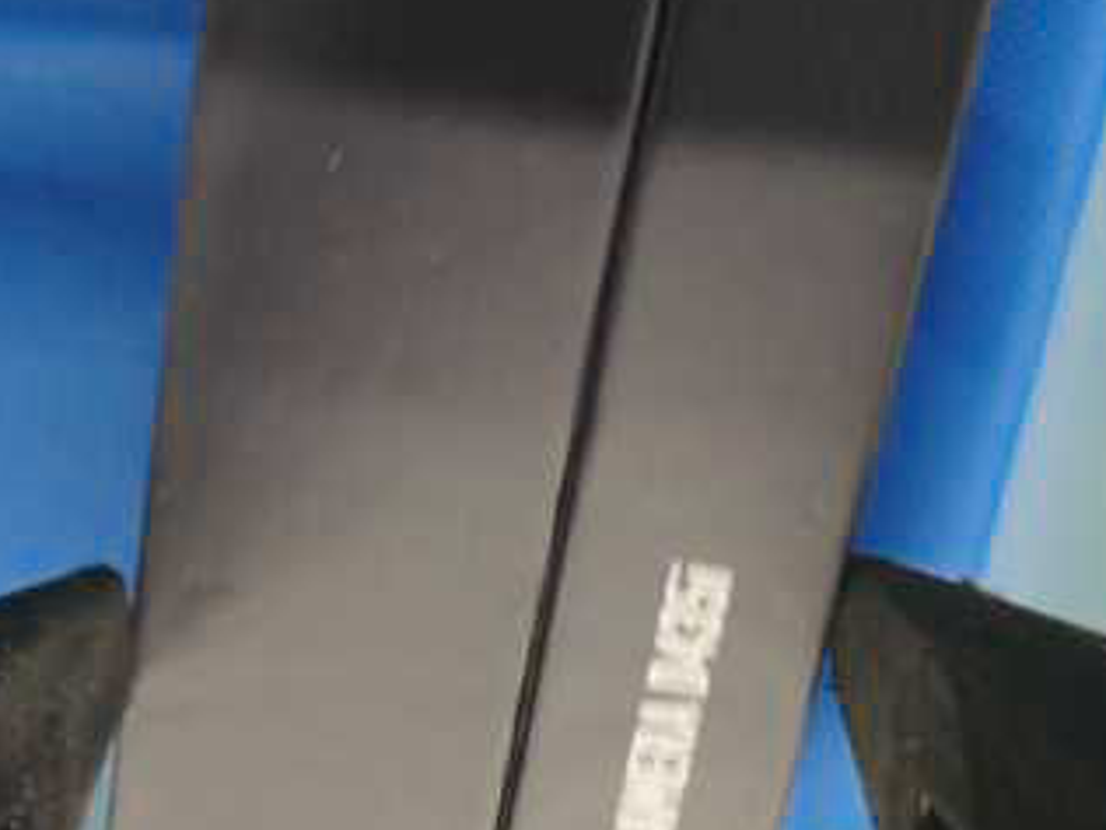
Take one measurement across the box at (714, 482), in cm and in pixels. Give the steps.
Physical span ≈ 2.0 cm
Edges: (584, 452), (853, 515)
Span in the image = √((853 - 584)² + (515 - 452)²) = 276 px
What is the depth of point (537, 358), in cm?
16.4
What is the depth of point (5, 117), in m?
0.259
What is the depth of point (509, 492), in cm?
16.8
